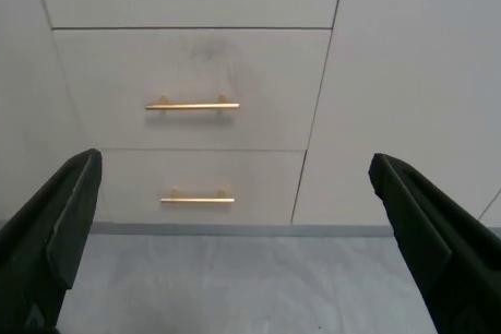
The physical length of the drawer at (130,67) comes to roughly 399 mm.
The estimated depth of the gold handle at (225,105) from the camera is 577 mm.
